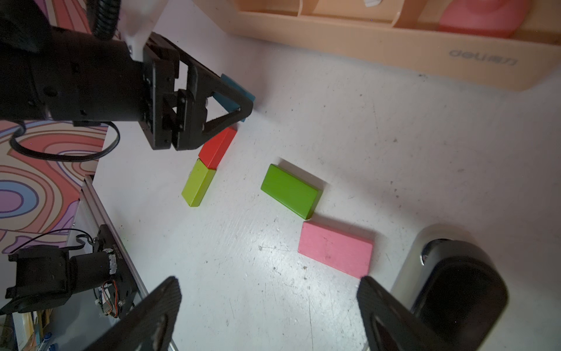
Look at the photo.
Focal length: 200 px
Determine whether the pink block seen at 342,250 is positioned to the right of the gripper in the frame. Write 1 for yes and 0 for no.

1

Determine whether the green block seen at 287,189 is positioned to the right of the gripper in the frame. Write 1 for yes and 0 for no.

1

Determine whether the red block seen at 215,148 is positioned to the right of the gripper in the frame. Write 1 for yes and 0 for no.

0

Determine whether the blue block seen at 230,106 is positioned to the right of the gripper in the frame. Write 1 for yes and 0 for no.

0

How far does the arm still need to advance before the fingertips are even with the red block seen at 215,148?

7.4 in.

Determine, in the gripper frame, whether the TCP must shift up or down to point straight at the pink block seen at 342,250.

Down.

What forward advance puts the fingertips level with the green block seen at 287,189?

4.3 in.

